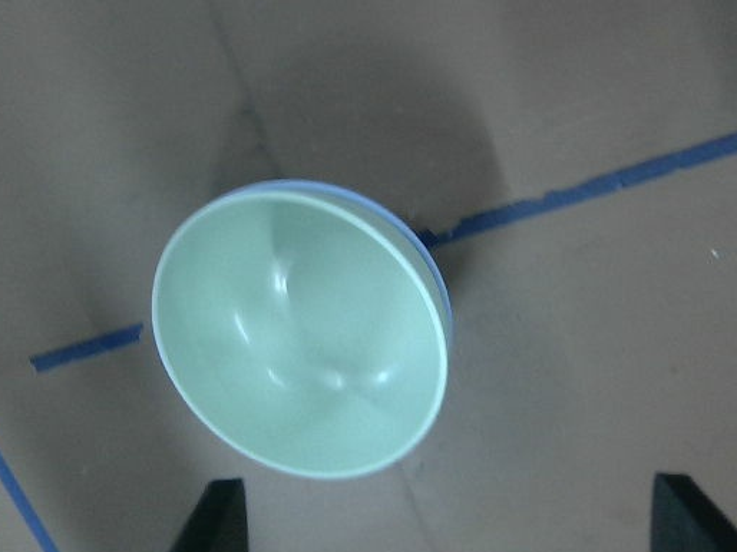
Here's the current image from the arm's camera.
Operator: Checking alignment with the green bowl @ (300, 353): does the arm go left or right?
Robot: Left
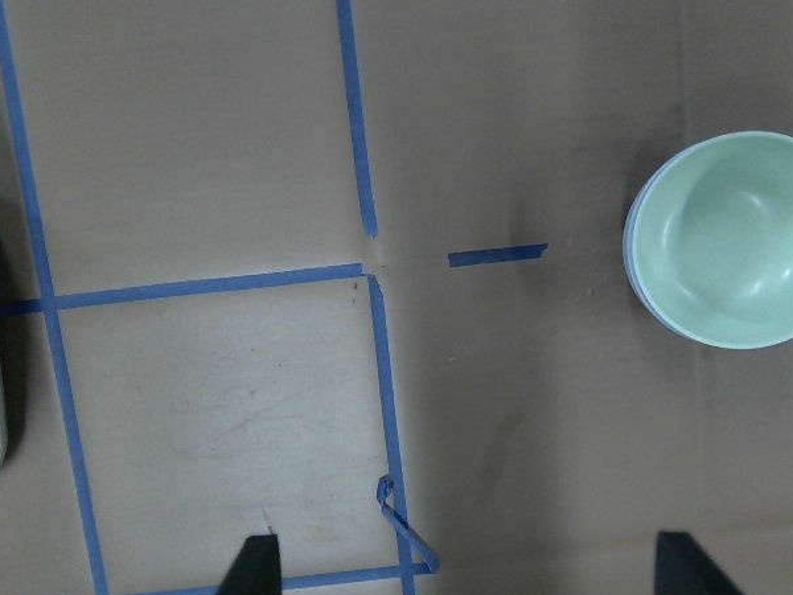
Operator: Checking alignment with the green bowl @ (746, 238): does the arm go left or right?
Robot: Right
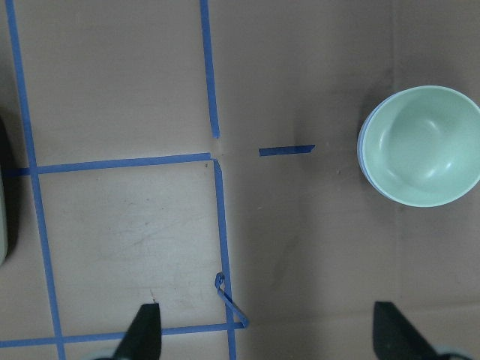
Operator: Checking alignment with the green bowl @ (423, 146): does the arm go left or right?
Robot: Right
